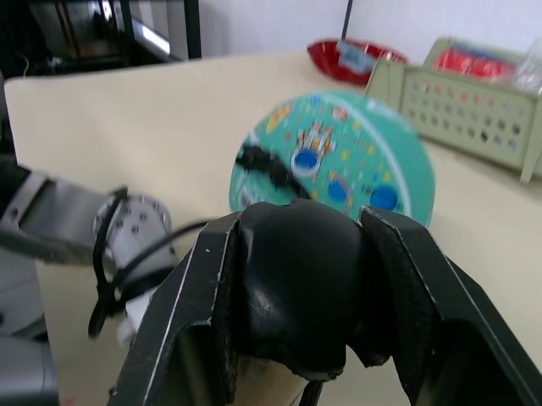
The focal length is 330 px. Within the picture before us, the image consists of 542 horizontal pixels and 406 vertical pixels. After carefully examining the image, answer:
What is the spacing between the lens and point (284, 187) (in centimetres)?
21.9

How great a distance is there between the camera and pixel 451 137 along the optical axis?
500mm

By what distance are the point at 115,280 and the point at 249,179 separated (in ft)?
0.382

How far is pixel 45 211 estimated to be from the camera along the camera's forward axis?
0.245m

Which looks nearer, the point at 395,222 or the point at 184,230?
the point at 395,222

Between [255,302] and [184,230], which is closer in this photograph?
[255,302]

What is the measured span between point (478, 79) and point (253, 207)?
19.44 inches

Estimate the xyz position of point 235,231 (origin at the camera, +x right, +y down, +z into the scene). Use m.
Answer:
(-0.009, 0.008, 0.078)

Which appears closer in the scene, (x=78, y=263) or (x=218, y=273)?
(x=218, y=273)

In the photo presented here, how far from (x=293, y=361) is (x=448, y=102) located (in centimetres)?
52.4

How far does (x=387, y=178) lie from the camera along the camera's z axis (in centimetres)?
22.6

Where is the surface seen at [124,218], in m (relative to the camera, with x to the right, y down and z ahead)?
(-0.111, 0.015, 0.249)

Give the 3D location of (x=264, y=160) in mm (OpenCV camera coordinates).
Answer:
(-5, -26, 221)

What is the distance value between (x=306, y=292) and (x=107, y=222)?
0.720 feet

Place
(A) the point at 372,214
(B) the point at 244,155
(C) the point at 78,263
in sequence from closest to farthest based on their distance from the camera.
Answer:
(A) the point at 372,214 → (B) the point at 244,155 → (C) the point at 78,263

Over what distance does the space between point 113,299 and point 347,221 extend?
0.671 feet

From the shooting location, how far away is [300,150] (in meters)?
0.234

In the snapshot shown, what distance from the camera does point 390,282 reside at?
7.2 centimetres

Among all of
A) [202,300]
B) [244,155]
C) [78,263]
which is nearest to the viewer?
[202,300]

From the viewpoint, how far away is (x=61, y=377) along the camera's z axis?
0.773 ft

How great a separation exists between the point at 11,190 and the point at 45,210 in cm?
2.5

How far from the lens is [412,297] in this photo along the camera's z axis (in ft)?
0.206

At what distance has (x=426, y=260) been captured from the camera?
0.209 ft
